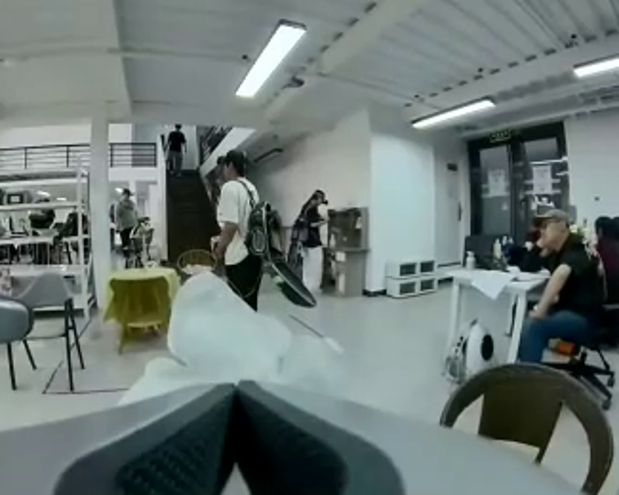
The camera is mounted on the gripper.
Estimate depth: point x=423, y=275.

441 cm

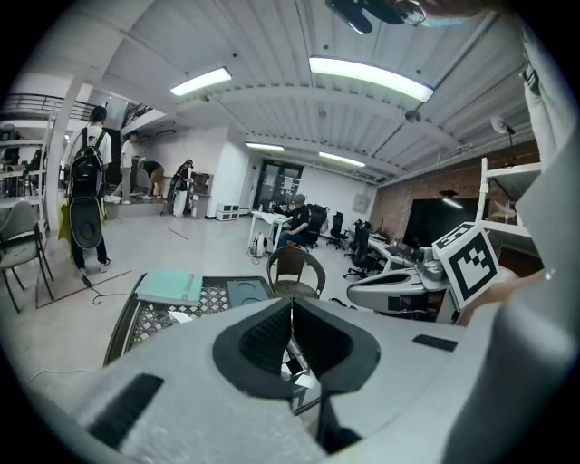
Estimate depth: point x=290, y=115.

241 cm

